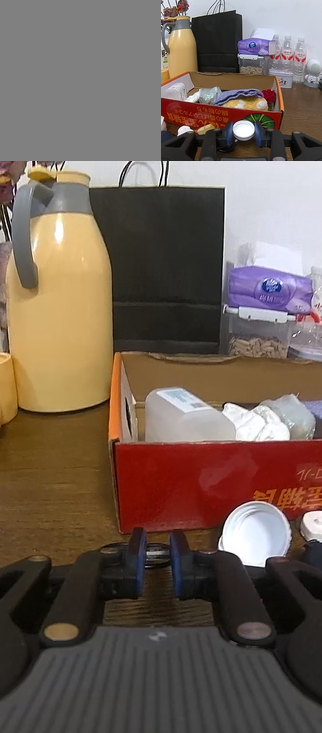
- depth of the yellow plush at (x=248, y=104): 23.6 cm
- lens-to-point at (x=307, y=88) distance: 50.5 cm
- the red flower at (x=268, y=94) camera depth: 29.9 cm
- distance between the point at (x=260, y=79) and the point at (x=307, y=88): 26.6 cm
- the point at (x=321, y=100)/the small white bottle cap at (x=243, y=130) closer to camera: the small white bottle cap at (x=243, y=130)
- distance between the purple knit cloth at (x=237, y=94) and the small white bottle cap at (x=243, y=130): 11.8 cm
- est. distance the yellow plush at (x=248, y=104) to the point at (x=277, y=152): 17.7 cm
